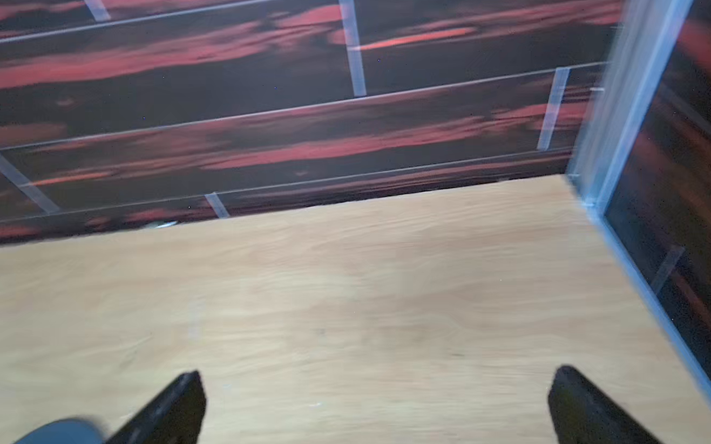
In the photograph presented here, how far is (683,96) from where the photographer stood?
31.0 centimetres

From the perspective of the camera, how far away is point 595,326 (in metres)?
0.345

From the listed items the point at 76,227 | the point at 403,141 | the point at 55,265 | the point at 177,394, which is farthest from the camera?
the point at 76,227

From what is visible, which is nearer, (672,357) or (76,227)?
(672,357)

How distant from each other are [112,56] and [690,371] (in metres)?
0.601

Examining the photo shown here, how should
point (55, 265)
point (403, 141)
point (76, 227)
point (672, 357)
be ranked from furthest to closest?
point (76, 227) > point (55, 265) > point (403, 141) > point (672, 357)

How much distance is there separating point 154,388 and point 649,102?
1.848 feet

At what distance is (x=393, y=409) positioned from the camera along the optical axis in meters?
0.331

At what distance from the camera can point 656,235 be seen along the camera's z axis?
36.7cm

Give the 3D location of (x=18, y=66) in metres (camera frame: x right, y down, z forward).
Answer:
(-0.353, -0.154, 0.376)

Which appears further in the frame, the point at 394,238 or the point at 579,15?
the point at 394,238

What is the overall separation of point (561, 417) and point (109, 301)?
50.8 centimetres

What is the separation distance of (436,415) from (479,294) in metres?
0.121

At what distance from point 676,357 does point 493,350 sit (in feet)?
0.495

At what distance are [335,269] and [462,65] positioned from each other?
0.841 ft

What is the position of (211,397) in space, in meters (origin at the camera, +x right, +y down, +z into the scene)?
(-0.135, 0.153, 0.365)

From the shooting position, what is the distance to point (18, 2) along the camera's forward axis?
0.332 metres

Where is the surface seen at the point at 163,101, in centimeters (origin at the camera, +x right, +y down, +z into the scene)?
(-21.5, -12.8, 40.1)

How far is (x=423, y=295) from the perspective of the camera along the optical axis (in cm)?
39.5

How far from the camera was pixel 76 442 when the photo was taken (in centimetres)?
35.6

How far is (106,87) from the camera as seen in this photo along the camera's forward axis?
39.1 centimetres

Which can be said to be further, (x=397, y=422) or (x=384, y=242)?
(x=384, y=242)

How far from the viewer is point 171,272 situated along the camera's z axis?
47.5 centimetres
